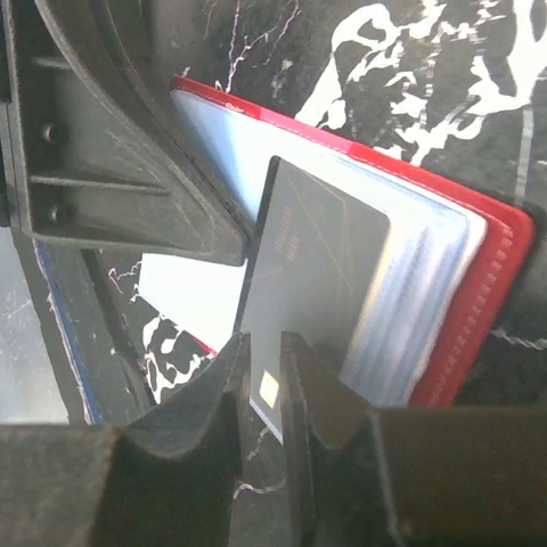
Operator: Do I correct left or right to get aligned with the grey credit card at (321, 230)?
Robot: right
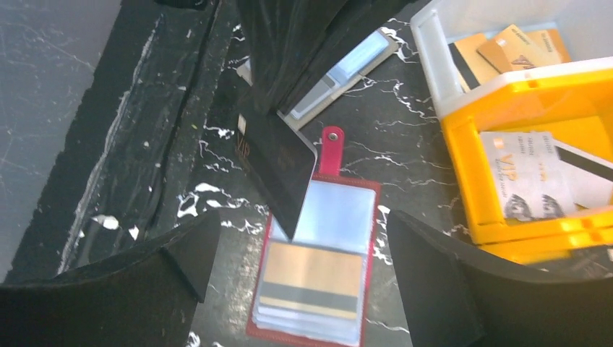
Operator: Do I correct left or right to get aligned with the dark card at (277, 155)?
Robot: left
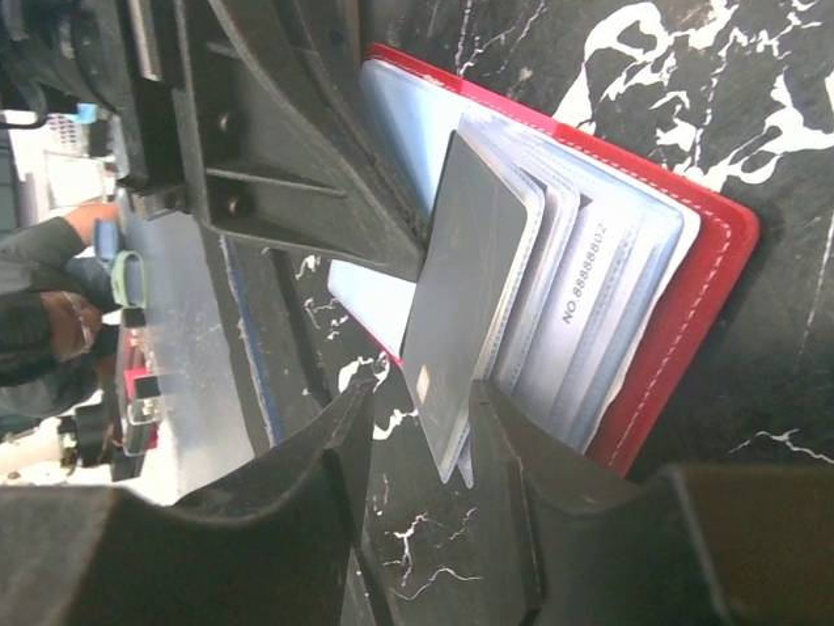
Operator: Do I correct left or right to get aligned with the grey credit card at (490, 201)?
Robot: right
